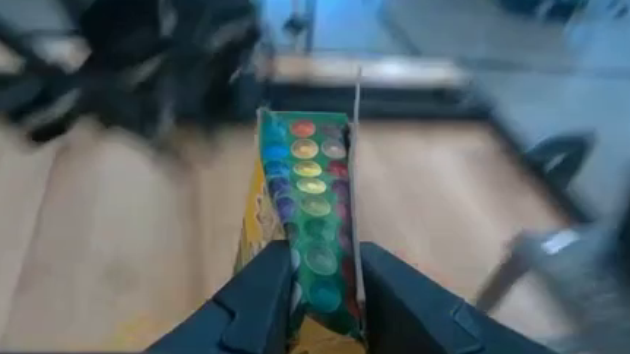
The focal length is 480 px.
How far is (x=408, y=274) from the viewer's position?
8.7 cm

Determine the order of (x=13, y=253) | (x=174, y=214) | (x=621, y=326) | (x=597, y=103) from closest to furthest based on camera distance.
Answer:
(x=621, y=326)
(x=13, y=253)
(x=174, y=214)
(x=597, y=103)

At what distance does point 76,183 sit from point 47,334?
15.9 centimetres

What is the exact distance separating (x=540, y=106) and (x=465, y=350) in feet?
9.790

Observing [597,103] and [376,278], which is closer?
[376,278]

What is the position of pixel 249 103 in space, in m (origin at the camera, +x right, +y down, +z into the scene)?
(-0.076, -0.085, 0.541)

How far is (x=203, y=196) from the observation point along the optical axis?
445mm

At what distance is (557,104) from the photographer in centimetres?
279.7

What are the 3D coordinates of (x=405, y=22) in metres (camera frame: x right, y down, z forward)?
(0.640, -1.100, 3.419)

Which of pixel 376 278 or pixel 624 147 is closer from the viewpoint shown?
pixel 376 278

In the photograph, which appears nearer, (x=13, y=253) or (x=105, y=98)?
(x=105, y=98)

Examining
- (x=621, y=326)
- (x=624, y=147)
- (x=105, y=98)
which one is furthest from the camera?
(x=624, y=147)

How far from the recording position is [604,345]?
220mm

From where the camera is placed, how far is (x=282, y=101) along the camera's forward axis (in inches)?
22.52

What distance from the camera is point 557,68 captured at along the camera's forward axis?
128.01 inches

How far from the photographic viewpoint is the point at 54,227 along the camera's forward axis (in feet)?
1.251

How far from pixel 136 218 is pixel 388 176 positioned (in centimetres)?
26.6

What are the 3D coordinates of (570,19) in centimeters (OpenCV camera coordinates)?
(217.8, -134.2, 415.7)

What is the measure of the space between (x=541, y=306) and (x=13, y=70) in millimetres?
600

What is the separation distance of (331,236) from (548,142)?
0.544 m

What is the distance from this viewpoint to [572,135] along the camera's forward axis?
22.53 inches

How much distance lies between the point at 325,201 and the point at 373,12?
3.606 meters

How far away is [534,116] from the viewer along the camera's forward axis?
2625 mm
